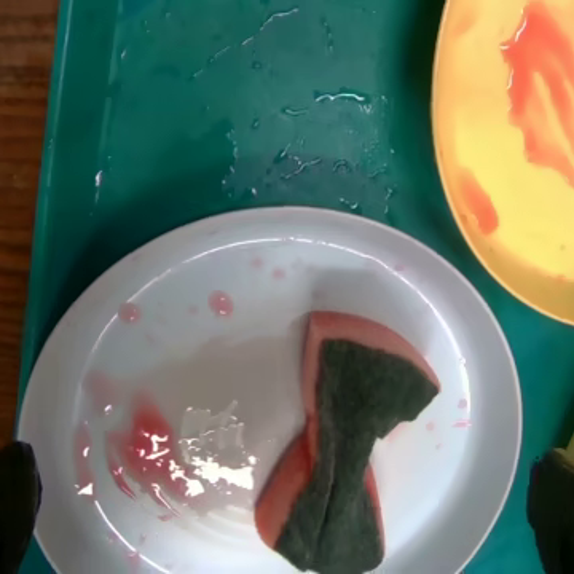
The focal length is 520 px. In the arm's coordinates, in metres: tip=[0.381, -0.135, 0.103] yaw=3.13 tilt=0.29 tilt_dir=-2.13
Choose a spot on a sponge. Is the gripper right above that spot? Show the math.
Sponge: at (348, 448)
Where the gripper would land: (242, 320)
Error right in the picture ≈ 0.034 m
Error up in the picture ≈ -0.040 m
Picture right, in the arm's axes = (cos(yaw), sin(yaw)) = (cos(3.13), sin(3.13)) = (-1.000, 0.012)
Picture up, in the arm's axes = (-sin(yaw), cos(yaw)) = (-0.012, -1.000)
Move = error right × picture right + error up × picture up = 0.034 × (-1.000, 0.012) + (-0.040) × (-0.012, -1.000) = (-0.034, 0.040) m
New position = tip + move = (0.381, -0.135) + (-0.034, 0.040) = (0.347, -0.095) m
Distance to move = √((-0.034)² + 0.040²) = 0.052 m
Lined up (within 0.02 m)? 0.052 ≥ 0.02, so no
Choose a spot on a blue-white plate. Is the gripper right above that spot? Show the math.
Blue-white plate: at (172, 318)
Where the gripper would land: (242, 320)
Error right in the picture ≈ -0.025 m
Error up in the picture ≈ 0.001 m
Picture right, in the arm's axes = (cos(yaw), sin(yaw)) = (cos(3.13), sin(3.13)) = (-1.000, 0.012)
Picture up, in the arm's axes = (-sin(yaw), cos(yaw)) = (-0.012, -1.000)
Move = error right × picture right + error up × picture up = -0.025 × (-1.000, 0.012) + 0.001 × (-0.012, -1.000) = (0.025, -0.001) m
New position = tip + move = (0.381, -0.135) + (0.025, -0.001) = (0.406, -0.136) m
Distance to move = √(0.025² + (-0.001)²) = 0.025 m
Lined up (within 0.02 m)? 0.025 ≥ 0.02, so no
